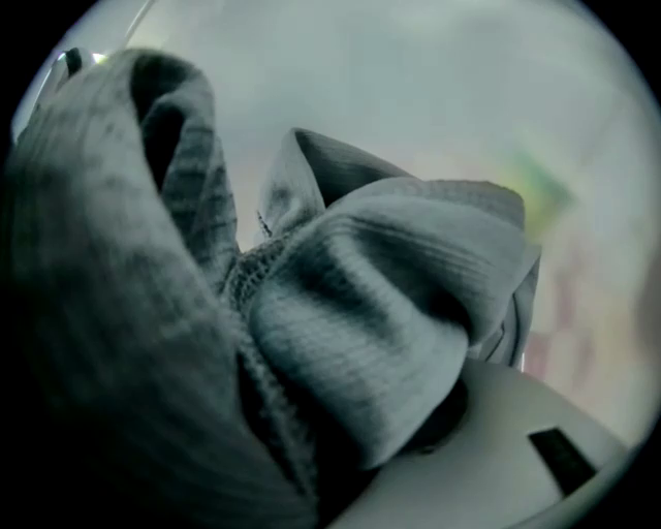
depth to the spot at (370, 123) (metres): 0.75
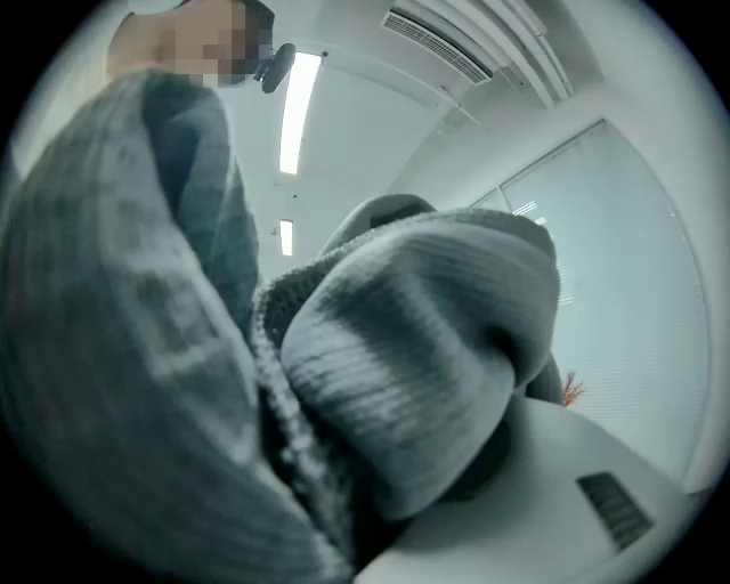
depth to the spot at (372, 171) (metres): 2.10
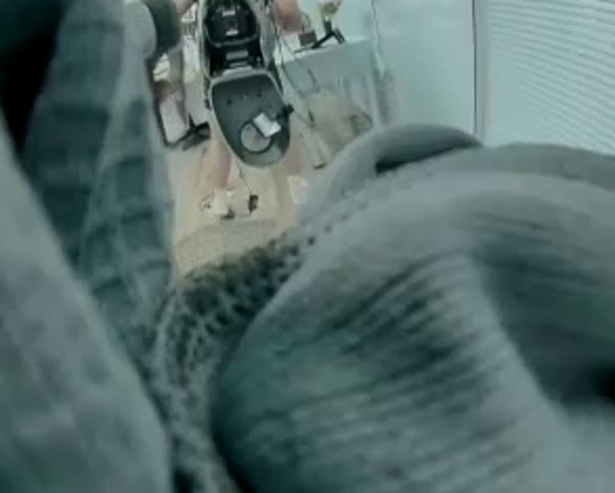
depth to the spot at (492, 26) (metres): 0.83
